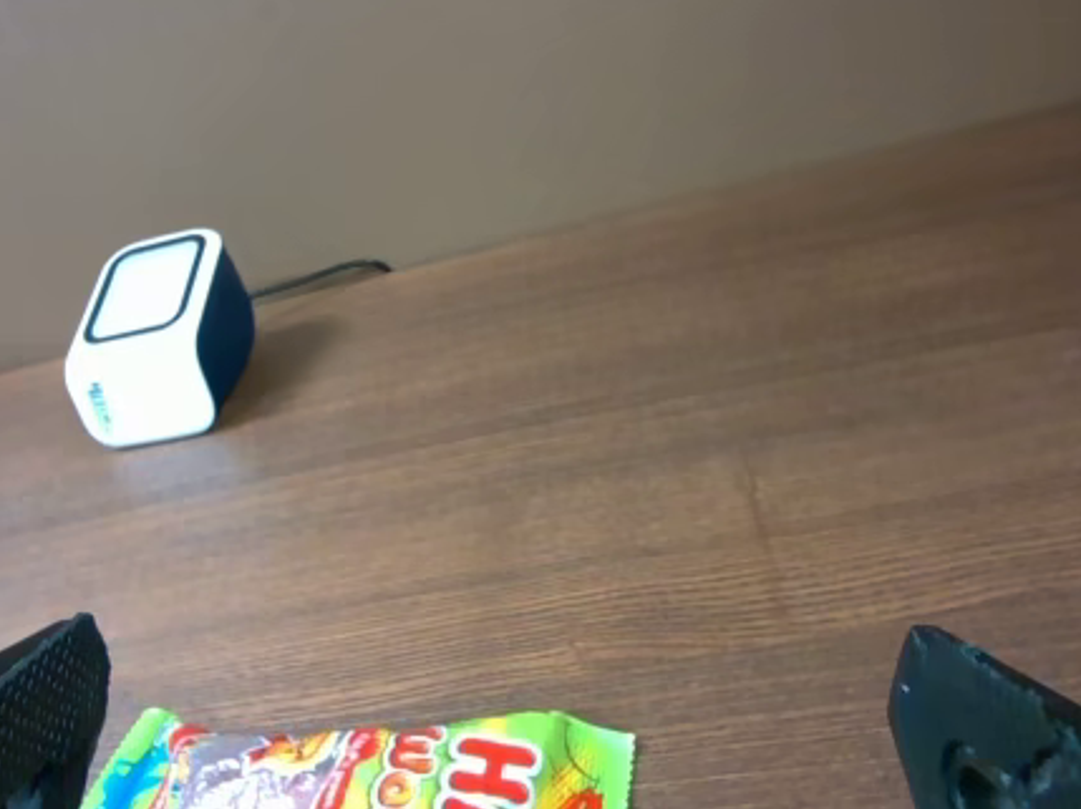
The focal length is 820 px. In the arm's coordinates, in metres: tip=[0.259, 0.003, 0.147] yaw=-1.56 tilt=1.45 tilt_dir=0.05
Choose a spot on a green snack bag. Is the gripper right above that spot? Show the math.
Green snack bag: at (532, 764)
Spot straight below the gripper: below the image
Error right in the image ≈ -0.027 m
Error up in the image ≈ 0.076 m
Image right, in the arm's axes = (cos(yaw), sin(yaw)) = (cos(-1.56), sin(-1.56)) = (0.011, -1.000)
Image up, in the arm's axes = (-sin(yaw), cos(yaw)) = (1.000, 0.011)
Move = error right * image right + error up * image up = -0.027 * (0.011, -1.000) + 0.076 * (1.000, 0.011) = (0.076, 0.028) m
New position = tip + move = (0.259, 0.003) + (0.076, 0.028) = (0.335, 0.031) m
Length of the move = sqrt(0.076^2 + 0.028^2) = 0.081 m
Lined up (within 0.02 m)? 0.081 >= 0.02, so no
